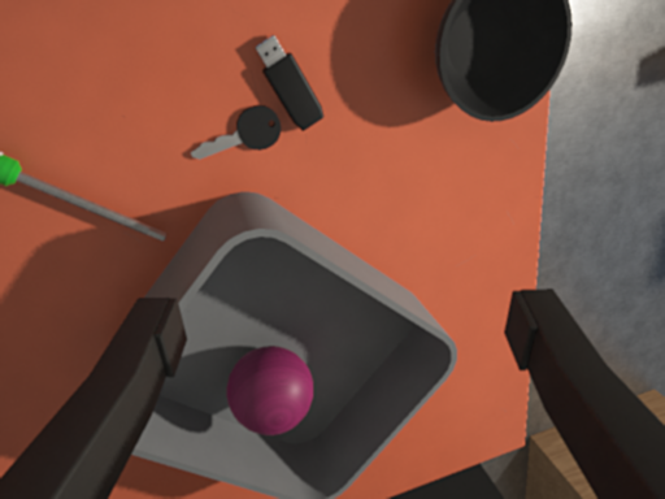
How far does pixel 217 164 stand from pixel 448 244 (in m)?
0.17

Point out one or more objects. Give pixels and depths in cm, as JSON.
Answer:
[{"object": "ball", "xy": [269, 390], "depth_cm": 30.8}, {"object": "bin", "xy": [301, 316], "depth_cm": 35.2}, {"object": "key", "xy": [246, 133], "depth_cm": 28.6}, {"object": "bowl", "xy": [501, 53], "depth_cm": 31.1}, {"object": "USB stick", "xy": [290, 83], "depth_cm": 27.7}, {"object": "screwdriver", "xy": [16, 174], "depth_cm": 25.3}]

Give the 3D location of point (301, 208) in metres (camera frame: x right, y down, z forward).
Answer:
(-0.019, -0.026, 0.320)

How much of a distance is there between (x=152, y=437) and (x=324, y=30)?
0.26m

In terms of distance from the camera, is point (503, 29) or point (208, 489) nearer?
point (503, 29)

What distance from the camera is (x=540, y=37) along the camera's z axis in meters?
0.30

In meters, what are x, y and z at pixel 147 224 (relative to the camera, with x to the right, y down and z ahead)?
(-0.108, -0.015, 0.295)

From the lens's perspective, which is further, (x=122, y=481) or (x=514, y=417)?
(x=514, y=417)

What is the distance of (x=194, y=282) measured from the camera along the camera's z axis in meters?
0.26

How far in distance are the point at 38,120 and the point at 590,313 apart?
1.67 m

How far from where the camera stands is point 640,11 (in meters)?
1.18

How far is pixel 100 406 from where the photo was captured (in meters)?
0.10

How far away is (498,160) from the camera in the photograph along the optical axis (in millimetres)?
348

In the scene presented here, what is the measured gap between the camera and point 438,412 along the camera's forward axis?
1.456ft

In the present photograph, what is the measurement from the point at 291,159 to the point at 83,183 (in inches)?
4.56

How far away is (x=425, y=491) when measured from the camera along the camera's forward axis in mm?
637

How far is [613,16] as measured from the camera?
45.82 inches

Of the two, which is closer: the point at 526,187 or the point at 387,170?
the point at 387,170
